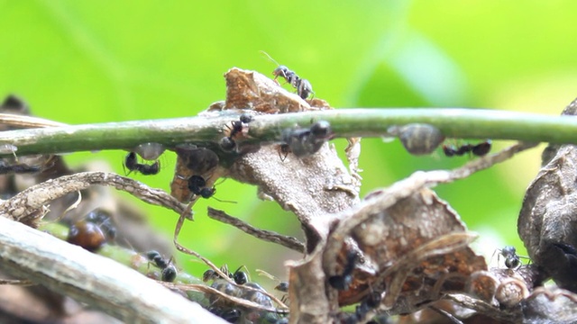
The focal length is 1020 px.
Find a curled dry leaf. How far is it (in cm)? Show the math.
Pixel: (290, 172)
Endpoints: (233, 69), (330, 220)
Size in pixels = √((330 − 233)² + (220 − 69)²) = 179 px
Real size ≈ 1.3 cm
Distance = focal length × real size / size in pixels = 1020 × 1.3 / 179 = 7.4 cm
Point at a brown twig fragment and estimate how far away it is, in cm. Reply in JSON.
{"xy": [257, 231], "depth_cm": 7.5}
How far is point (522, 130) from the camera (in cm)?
6.1
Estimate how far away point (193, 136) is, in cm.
7.0
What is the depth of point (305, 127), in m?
0.066
